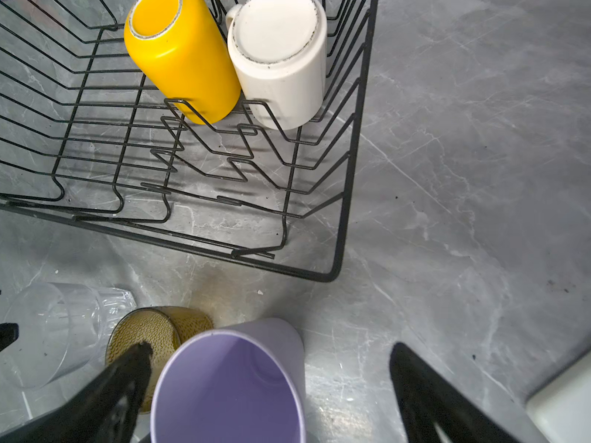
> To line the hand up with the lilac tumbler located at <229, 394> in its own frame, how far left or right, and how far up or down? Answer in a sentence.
To center the lilac tumbler located at <229, 394> on the tool axis, the gripper moves 2.8cm left and 11.9cm down.
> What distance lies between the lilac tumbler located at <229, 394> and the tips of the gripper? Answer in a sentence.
From the fingertips, the distance to the lilac tumbler located at <229, 394> comes to 13.4cm.
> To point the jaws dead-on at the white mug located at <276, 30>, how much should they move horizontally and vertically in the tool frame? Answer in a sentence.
To center the white mug located at <276, 30> on the tool axis, the gripper moves 1.0cm right and 12.1cm up.
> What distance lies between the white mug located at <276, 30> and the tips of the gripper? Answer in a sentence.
From the fingertips, the distance to the white mug located at <276, 30> comes to 21.3cm.
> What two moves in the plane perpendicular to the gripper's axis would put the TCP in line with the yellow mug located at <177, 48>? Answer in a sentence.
The sideways and vertical offset from the gripper's axis to the yellow mug located at <177, 48> is 7.0cm left and 10.9cm up.
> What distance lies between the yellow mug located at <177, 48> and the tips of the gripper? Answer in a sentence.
From the fingertips, the distance to the yellow mug located at <177, 48> comes to 22.0cm.
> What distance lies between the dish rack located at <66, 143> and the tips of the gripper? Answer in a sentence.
From the fingertips, the distance to the dish rack located at <66, 143> comes to 44.7cm.
